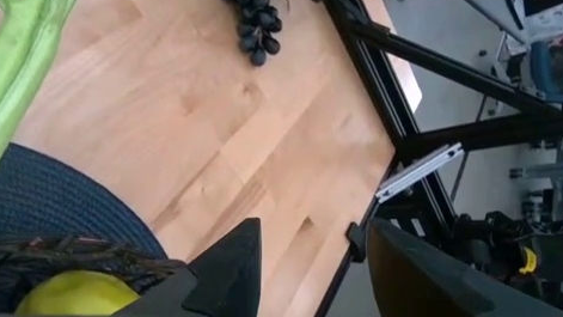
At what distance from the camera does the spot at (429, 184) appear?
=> 28.3 inches
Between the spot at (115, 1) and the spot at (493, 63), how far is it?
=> 186.1 inches
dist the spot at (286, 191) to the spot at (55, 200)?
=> 9.7 inches
